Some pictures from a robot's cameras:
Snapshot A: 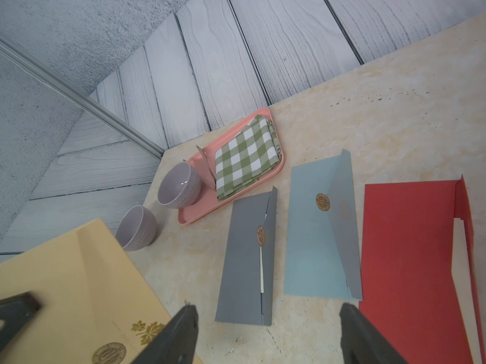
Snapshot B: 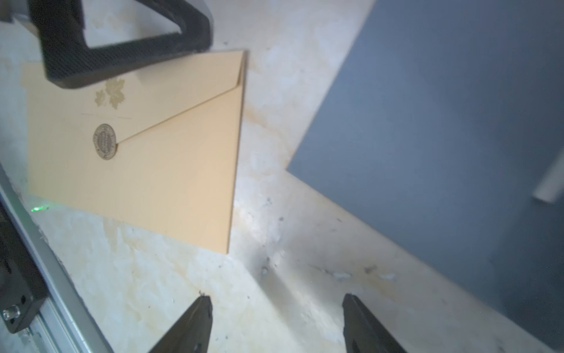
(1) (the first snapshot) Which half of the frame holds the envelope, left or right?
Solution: right
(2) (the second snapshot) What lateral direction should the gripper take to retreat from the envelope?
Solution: right
